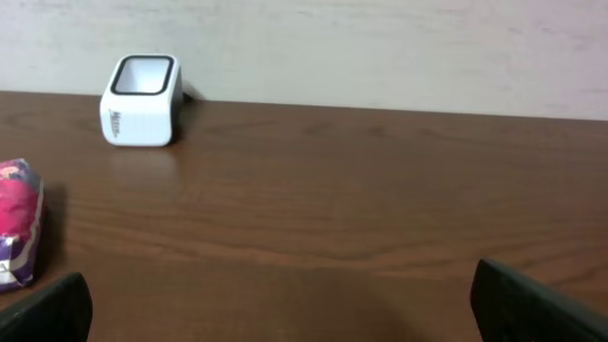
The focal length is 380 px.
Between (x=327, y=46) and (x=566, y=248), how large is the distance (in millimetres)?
384

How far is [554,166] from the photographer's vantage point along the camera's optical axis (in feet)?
1.620

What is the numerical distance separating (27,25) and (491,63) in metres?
0.711

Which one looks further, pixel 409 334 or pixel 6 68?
pixel 6 68

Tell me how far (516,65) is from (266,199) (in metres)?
0.435

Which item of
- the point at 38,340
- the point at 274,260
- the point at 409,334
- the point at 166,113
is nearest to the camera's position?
the point at 38,340

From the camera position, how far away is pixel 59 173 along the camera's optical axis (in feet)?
1.355

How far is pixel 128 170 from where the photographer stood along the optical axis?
16.89 inches

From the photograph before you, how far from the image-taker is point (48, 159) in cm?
43.5

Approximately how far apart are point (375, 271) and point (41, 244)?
0.295m

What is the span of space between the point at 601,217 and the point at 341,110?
340 mm

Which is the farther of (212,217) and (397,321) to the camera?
(212,217)

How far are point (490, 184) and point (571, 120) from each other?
280mm

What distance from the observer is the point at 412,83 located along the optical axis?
0.595 meters

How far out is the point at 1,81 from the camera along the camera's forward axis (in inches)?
23.57

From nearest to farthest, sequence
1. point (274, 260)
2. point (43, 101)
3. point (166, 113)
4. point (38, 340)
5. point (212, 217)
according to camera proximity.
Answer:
point (38, 340) → point (274, 260) → point (212, 217) → point (166, 113) → point (43, 101)

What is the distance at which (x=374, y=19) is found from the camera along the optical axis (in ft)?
1.791

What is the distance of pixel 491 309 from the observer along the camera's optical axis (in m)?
0.093

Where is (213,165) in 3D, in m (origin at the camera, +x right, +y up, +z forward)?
(-0.108, 0.006, 0.448)

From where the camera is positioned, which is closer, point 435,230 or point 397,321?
point 397,321

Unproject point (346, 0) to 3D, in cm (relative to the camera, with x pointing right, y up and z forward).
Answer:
(5.8, 23.9, 53.3)

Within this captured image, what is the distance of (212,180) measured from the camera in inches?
16.60

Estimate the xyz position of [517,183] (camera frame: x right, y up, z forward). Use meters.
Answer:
(0.244, -0.014, 0.457)
